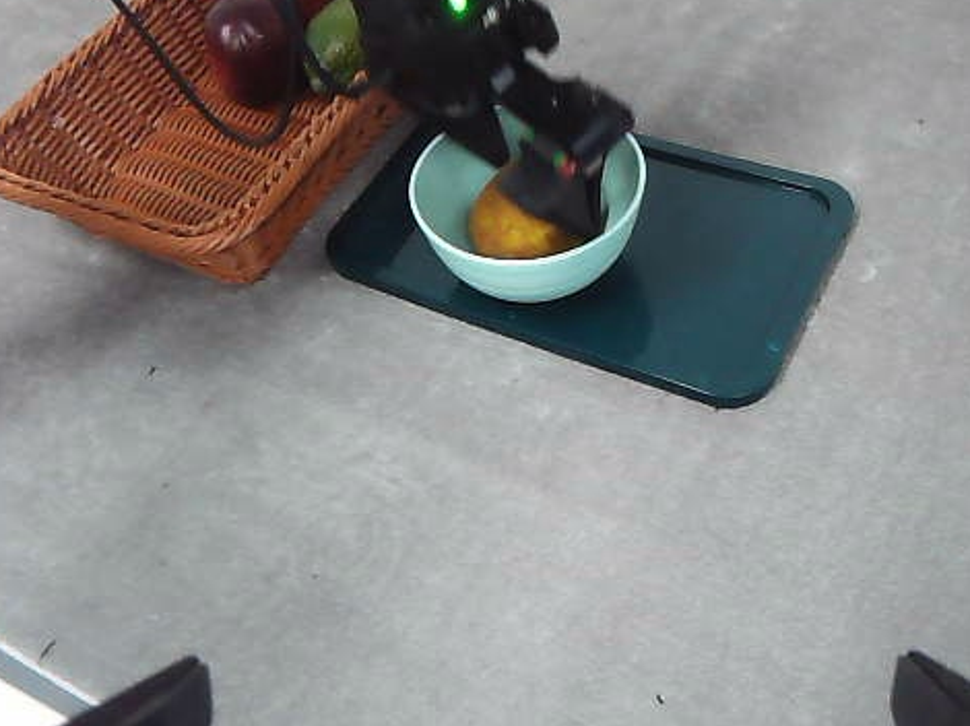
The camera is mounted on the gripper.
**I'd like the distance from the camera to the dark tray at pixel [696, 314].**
about 19.0 inches

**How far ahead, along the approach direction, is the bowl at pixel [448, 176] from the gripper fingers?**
about 16.0 inches

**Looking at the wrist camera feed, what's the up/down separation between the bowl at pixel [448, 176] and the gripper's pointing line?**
up: 1.4 inches

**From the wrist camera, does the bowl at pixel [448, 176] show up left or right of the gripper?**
left

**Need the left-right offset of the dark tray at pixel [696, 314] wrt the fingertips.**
right: 3.0 inches

